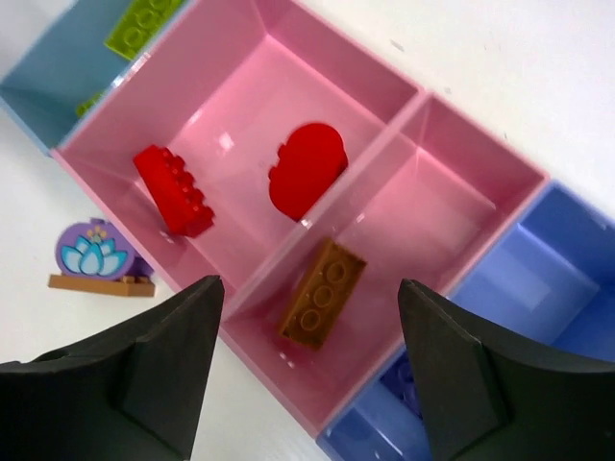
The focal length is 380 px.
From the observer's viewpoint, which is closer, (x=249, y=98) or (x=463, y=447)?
(x=463, y=447)

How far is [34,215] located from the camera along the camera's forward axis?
12.16 inches

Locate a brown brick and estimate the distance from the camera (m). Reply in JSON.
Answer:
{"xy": [322, 291], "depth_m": 0.248}

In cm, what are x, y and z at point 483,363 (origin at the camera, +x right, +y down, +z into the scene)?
(3.4, 2.6, 7.6)

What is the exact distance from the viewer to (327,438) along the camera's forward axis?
0.574 feet

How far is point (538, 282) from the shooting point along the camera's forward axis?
0.23 metres

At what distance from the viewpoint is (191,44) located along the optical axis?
24.7 centimetres

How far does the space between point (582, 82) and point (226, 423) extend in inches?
13.05

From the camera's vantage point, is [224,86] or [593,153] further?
[224,86]

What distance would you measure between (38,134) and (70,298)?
0.13 m

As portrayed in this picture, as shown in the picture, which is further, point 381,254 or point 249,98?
point 249,98

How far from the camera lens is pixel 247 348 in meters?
0.19

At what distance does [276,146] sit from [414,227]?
11.5 cm

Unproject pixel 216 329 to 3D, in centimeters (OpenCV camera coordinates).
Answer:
(-3.7, 3.6, 14.4)

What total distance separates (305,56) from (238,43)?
0.165 feet

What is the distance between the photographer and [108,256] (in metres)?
0.26

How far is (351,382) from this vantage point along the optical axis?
20.0cm

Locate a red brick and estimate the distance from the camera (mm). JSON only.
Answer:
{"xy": [173, 189], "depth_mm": 253}

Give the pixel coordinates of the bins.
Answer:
(374, 142)

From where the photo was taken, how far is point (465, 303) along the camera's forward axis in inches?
9.31
